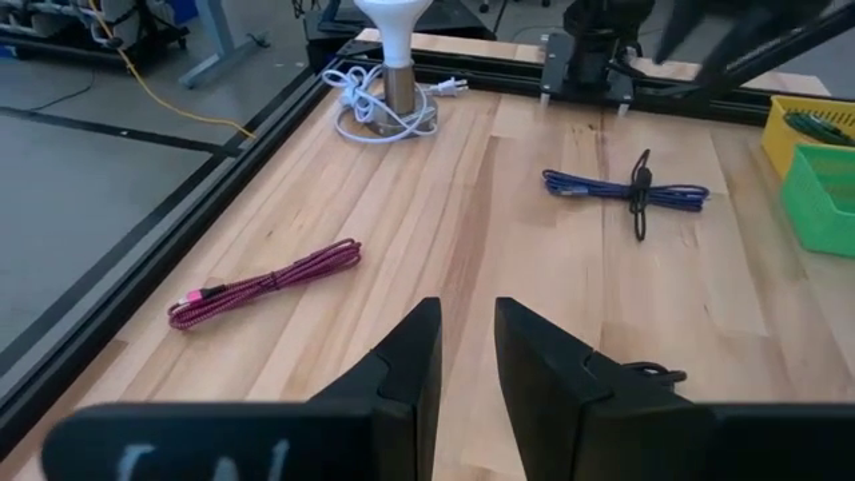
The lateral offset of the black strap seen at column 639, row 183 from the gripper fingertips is 21.4 cm right.
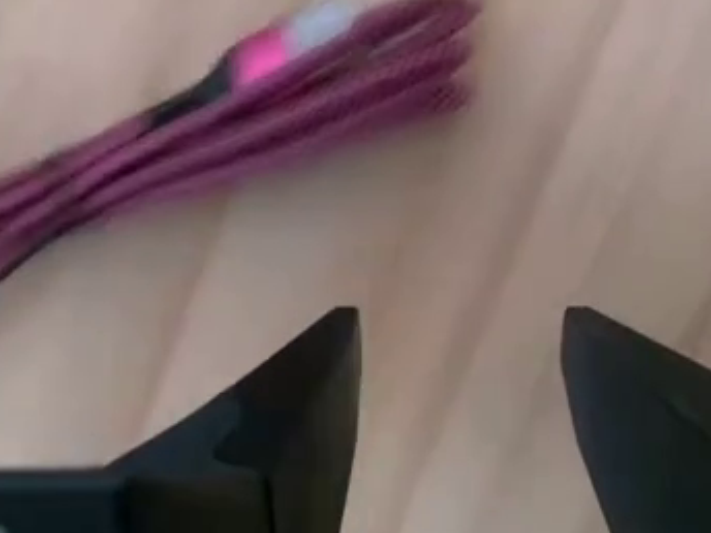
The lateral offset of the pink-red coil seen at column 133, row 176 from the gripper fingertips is 6.0 cm left.
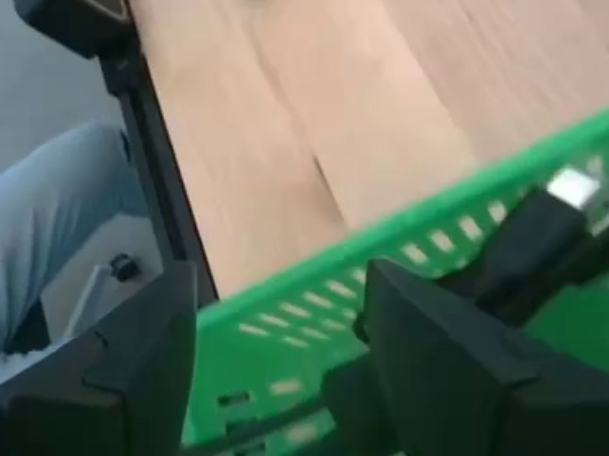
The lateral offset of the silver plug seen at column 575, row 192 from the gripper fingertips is 5.6 cm right.
